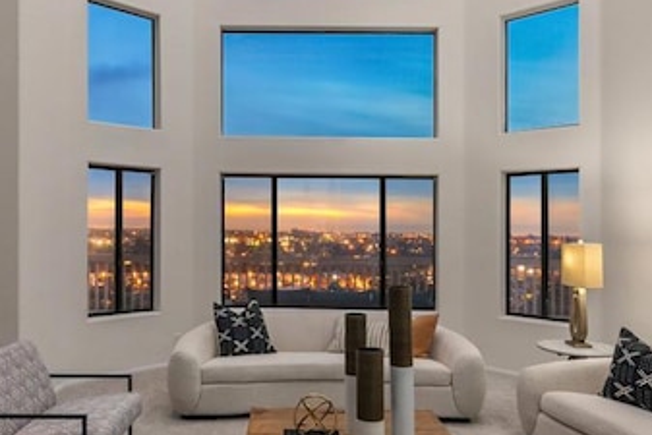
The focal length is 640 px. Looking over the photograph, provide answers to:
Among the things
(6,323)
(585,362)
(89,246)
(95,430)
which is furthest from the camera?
(89,246)

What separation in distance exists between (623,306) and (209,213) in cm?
427

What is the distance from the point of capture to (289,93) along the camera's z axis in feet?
24.2

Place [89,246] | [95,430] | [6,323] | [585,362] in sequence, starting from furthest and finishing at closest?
[89,246]
[6,323]
[585,362]
[95,430]

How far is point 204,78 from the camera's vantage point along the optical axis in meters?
7.10

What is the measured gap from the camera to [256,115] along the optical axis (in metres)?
7.35

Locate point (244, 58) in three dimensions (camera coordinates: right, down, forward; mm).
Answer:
(-935, -1821, 7312)

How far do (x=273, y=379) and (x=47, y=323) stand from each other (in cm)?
217

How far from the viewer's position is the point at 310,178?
284 inches

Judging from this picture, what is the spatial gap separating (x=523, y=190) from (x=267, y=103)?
3005 mm

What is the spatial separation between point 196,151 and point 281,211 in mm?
1163

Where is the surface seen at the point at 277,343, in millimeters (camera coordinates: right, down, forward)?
(-445, 1151, 5832)

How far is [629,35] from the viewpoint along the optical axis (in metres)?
5.57

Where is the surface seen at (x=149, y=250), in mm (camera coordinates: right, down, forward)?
(-1916, 356, 6917)

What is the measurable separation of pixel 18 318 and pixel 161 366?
72.5 inches

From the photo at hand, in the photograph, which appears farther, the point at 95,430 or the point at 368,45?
the point at 368,45

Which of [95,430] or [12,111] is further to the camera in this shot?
[12,111]

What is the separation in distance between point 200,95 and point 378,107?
6.62 ft

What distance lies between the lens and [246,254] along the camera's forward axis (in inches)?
287

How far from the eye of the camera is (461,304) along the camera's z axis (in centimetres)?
702

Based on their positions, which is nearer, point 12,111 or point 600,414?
point 600,414

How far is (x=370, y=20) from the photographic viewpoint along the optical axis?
709cm

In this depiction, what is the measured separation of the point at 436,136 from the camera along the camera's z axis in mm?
7095
